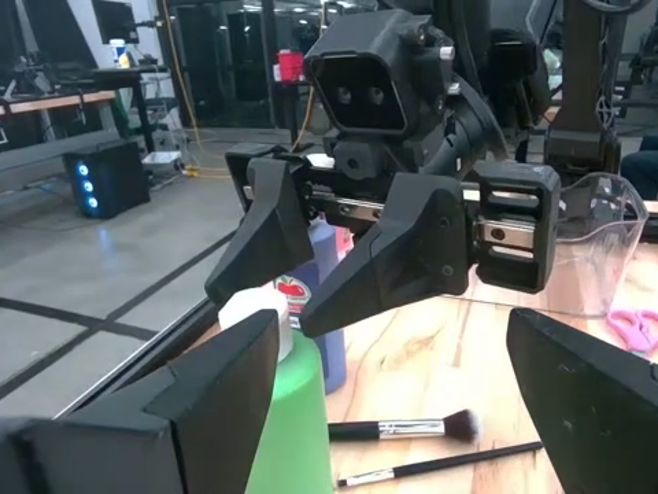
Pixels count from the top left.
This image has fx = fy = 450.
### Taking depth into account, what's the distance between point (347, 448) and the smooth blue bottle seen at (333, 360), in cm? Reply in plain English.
Looks like 7 centimetres.

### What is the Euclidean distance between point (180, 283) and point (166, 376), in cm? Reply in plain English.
About 237 centimetres, straight-line.

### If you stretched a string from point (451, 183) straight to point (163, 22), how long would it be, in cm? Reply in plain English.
437 centimetres or so.

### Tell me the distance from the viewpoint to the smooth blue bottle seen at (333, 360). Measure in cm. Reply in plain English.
The camera is 35 centimetres from the smooth blue bottle seen at (333, 360).

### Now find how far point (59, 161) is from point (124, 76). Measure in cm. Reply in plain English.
It's about 89 centimetres.

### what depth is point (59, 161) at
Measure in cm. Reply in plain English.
About 330 centimetres from the camera.

